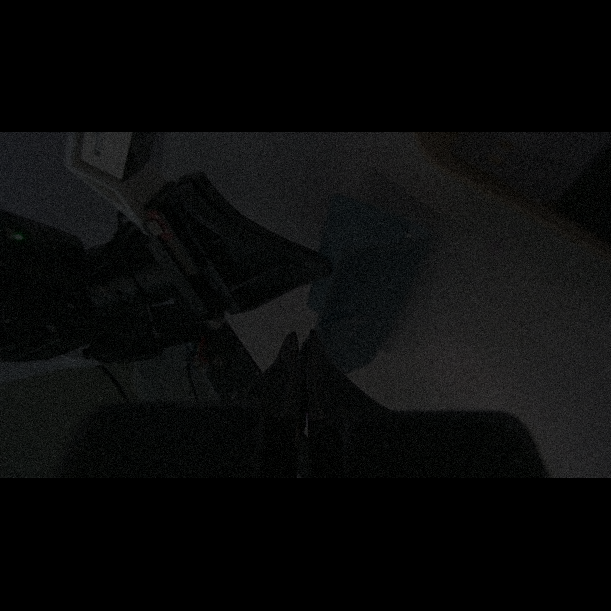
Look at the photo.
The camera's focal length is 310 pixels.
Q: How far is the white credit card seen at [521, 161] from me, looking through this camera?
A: 15.5cm
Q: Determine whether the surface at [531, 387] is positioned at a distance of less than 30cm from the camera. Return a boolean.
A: true
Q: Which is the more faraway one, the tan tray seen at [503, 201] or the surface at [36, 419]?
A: the surface at [36, 419]
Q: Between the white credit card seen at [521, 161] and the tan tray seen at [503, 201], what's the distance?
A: 4.0cm
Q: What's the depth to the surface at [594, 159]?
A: 13.7cm
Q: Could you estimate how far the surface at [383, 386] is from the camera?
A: 25.0cm
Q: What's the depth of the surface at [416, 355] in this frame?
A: 22.5cm
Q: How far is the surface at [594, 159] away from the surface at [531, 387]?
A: 11.7cm
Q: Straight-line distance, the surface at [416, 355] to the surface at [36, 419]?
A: 210.9cm
